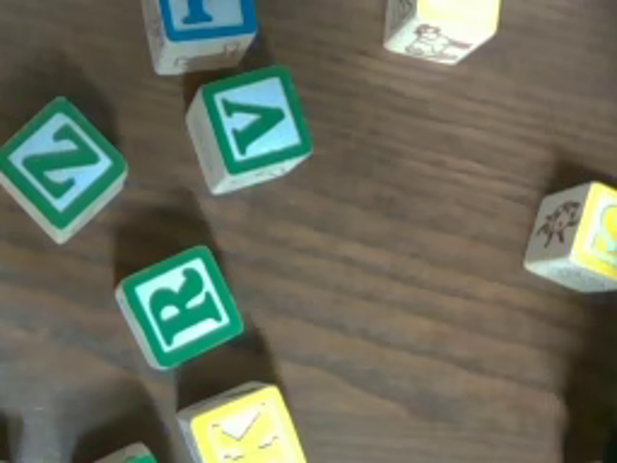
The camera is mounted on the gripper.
i wonder if the spare cubes is wider than 14 millimeters
=> yes
